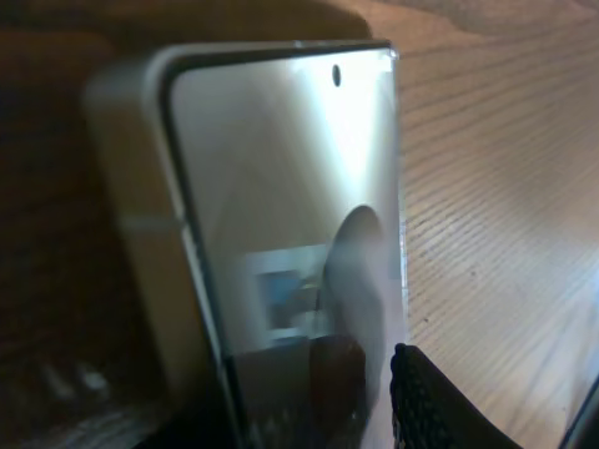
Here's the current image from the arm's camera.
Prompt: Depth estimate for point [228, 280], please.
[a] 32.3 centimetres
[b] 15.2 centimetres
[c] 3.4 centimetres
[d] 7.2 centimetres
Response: [d]

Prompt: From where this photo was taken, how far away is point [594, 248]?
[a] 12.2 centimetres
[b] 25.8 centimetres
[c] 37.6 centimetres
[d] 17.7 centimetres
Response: [b]

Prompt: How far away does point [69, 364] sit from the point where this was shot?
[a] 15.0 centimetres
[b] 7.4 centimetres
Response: [b]

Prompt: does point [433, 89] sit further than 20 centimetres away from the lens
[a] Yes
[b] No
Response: [b]

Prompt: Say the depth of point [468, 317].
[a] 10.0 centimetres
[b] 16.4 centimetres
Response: [b]

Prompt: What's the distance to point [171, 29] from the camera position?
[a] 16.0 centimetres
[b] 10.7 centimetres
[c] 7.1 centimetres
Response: [c]

